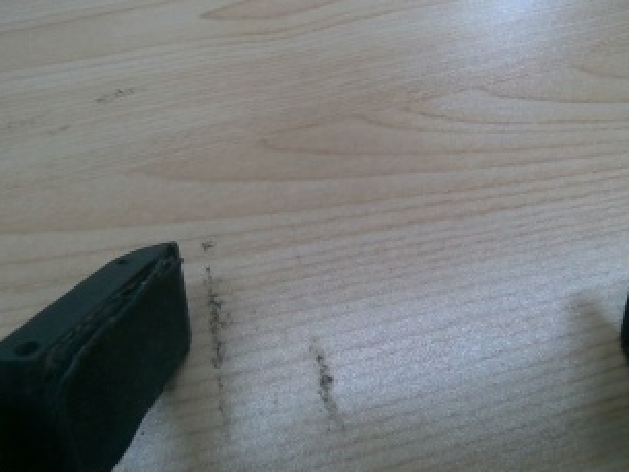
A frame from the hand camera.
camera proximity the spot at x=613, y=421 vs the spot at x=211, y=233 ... The spot at x=613, y=421
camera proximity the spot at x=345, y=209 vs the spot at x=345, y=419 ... The spot at x=345, y=419
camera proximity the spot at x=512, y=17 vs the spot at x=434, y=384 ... The spot at x=434, y=384
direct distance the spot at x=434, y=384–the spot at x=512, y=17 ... 4.6in
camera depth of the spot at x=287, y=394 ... 3.8in
